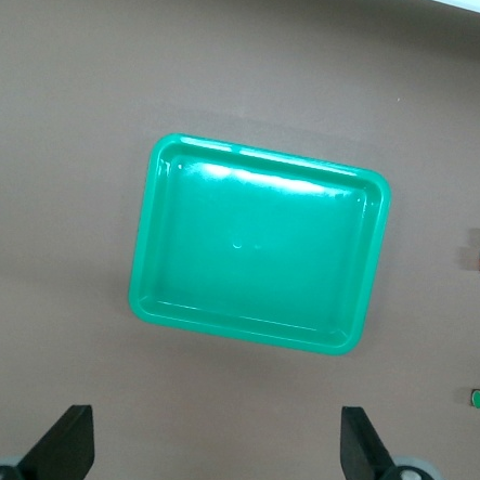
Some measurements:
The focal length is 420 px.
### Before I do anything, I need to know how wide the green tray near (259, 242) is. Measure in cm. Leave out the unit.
33.0

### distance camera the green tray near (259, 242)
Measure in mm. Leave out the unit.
606

